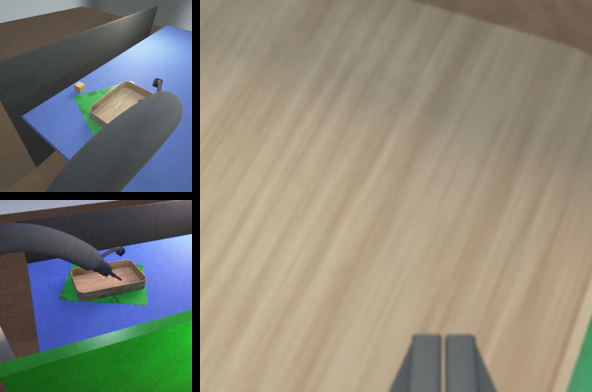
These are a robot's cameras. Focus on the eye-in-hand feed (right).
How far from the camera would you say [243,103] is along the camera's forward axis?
0.765ft

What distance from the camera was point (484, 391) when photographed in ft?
0.381

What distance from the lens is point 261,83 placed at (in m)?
0.235

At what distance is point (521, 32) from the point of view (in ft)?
0.740

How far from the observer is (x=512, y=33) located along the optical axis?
226 millimetres

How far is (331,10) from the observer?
0.798ft
